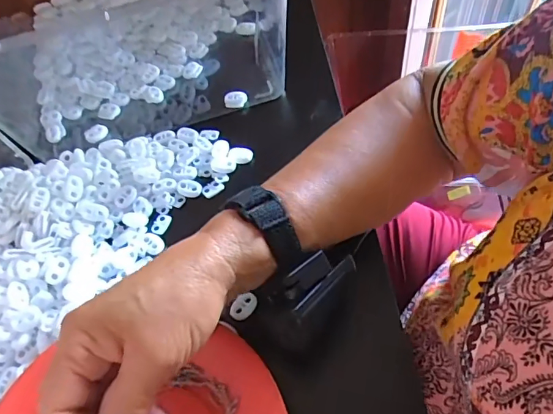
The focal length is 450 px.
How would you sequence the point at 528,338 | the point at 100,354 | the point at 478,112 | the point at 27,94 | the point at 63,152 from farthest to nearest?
the point at 27,94
the point at 63,152
the point at 478,112
the point at 100,354
the point at 528,338

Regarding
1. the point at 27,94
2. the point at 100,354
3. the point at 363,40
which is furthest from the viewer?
the point at 363,40

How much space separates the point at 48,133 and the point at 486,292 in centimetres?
42.2

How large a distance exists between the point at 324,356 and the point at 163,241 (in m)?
0.17

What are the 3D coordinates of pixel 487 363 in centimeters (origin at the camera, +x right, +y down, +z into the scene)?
(10.1, 7.5, 21.6)

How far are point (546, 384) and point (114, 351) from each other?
8.02 inches

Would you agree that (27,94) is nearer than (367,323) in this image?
No

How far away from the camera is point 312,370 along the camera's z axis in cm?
37.8

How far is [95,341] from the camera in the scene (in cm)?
23.0

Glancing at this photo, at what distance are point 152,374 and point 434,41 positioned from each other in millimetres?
670

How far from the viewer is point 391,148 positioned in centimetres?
30.7

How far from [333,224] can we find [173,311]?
0.405 ft

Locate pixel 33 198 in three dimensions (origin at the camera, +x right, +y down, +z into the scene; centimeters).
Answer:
(-20.6, -0.8, 38.4)

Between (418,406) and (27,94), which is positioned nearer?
(418,406)

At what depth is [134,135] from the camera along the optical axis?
442mm

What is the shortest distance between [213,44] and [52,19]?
0.20m

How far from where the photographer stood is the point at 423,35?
707 mm

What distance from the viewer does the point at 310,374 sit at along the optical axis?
37.7 cm

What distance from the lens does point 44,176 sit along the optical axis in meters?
0.40

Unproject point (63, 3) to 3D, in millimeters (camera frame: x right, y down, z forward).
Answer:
(-254, -244, 542)

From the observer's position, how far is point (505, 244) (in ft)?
0.76

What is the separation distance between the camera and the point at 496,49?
261 mm
